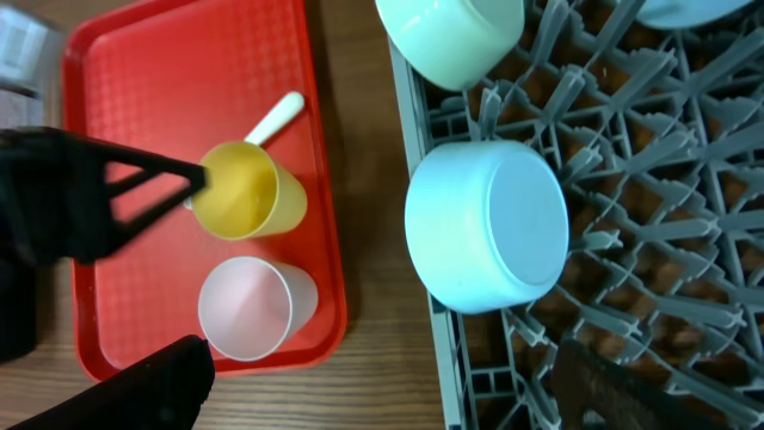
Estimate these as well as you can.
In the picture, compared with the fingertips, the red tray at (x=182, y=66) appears higher.
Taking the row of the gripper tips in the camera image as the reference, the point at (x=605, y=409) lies below it.
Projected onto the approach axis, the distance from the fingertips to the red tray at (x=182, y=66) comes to 377 mm.
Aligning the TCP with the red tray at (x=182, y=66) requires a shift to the left.
